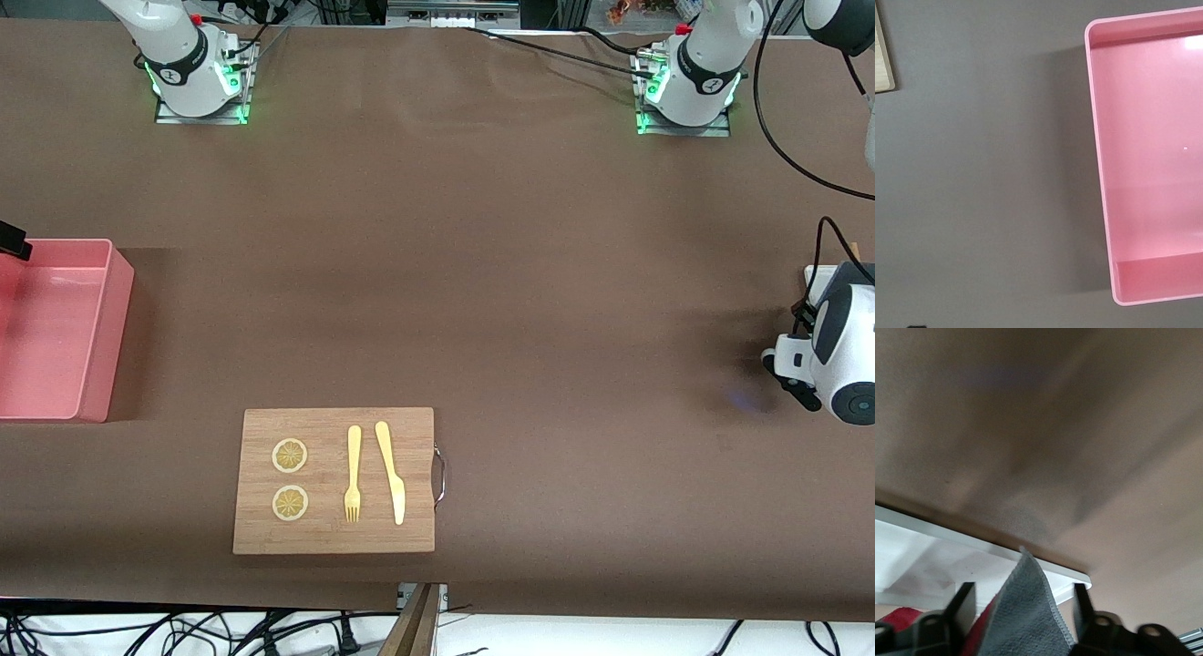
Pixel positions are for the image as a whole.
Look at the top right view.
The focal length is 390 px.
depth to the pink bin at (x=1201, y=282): 466mm
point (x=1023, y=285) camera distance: 565mm
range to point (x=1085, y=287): 560mm
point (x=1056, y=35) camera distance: 501mm
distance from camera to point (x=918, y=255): 566mm
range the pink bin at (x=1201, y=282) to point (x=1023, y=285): 249mm
